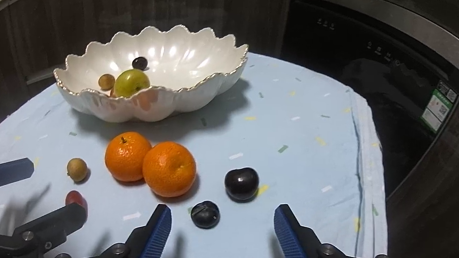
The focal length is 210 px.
Hey, how wide's the small dark round fruit at pixel x=241, y=181? Tell me briefly. 2.7 centimeters wide.
How far away from the viewer does the white scalloped bowl sit? Tell me briefly. Roughly 34.0 centimeters.
distance camera the small tan fruit at pixel x=77, y=169
Answer in a sentence. It's roughly 16.0 centimeters from the lens.
How far does the camera sit from the small dark round fruit at pixel x=241, y=181? Tell me briefly. Looks like 16.1 centimeters.
what depth is the dark cherry at pixel x=139, y=62 at
Answer in a sentence. It's roughly 31.7 centimeters from the lens.
